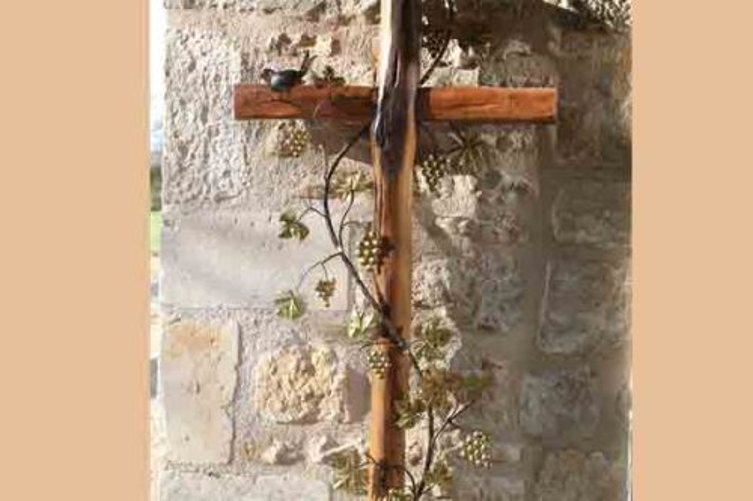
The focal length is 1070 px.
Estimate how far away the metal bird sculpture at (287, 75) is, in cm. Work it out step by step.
Opposite edges: (262, 79), (314, 57)
Physical size ~ 9.1 cm
Apparent size = sqrt((314 - 262)**2 + (79 - 57)**2) = 56 px
Depth = focal length * physical size / apparent size = 1070 * 9.1 / 56 = 173.9 cm
